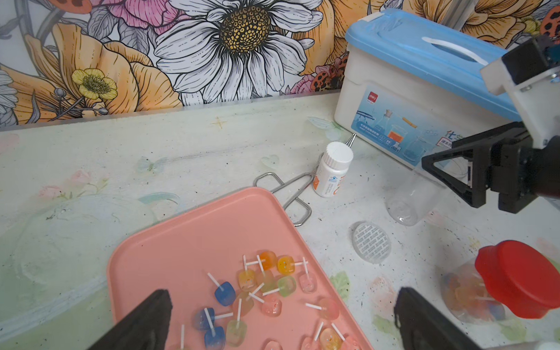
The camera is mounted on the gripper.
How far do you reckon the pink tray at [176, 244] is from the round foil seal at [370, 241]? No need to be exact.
11 inches.
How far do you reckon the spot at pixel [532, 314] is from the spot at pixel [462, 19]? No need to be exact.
27 inches.
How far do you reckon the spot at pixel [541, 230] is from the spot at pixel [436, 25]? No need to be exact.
17 inches.
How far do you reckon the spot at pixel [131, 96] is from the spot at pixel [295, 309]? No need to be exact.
19 inches.
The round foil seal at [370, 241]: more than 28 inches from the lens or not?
No.
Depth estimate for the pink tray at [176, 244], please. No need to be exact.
12 inches.
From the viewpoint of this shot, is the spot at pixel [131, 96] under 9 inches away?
No.
